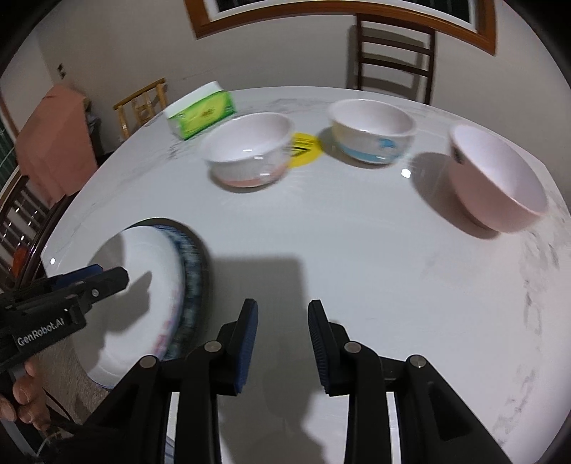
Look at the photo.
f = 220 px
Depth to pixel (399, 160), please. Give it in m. Approximately 0.258 metres.
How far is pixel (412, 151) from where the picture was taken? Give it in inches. Approximately 10.5 inches.
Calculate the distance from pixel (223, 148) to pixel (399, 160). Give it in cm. Approximately 24.3 centimetres.
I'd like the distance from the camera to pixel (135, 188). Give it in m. Approximately 0.328 metres.
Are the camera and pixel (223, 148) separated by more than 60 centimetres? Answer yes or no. No.
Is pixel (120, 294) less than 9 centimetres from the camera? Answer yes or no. No.
